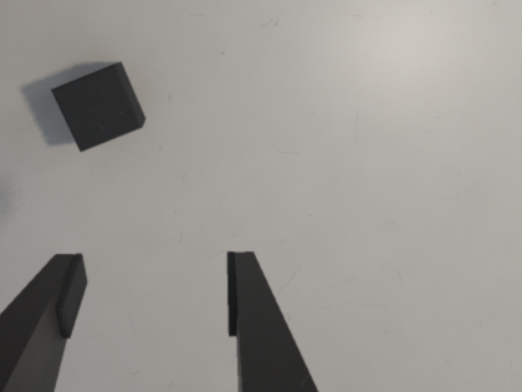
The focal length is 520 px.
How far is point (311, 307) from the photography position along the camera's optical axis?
31.0 centimetres

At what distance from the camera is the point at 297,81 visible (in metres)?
0.27

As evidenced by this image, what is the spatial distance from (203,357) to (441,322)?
0.14 metres

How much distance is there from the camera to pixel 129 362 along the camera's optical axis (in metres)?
0.30

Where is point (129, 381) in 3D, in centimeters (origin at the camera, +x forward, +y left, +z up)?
(30.4, 7.7, -10.8)

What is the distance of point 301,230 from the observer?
11.60 inches

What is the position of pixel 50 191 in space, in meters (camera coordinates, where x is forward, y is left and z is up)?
(0.265, 0.111, 0.003)

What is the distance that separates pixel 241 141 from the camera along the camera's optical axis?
0.28 meters

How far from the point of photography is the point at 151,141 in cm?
26.7

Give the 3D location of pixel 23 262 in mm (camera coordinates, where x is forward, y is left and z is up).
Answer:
(274, 129, -36)

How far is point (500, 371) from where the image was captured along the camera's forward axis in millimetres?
343

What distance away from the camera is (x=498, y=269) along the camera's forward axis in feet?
1.06

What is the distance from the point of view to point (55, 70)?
248 mm
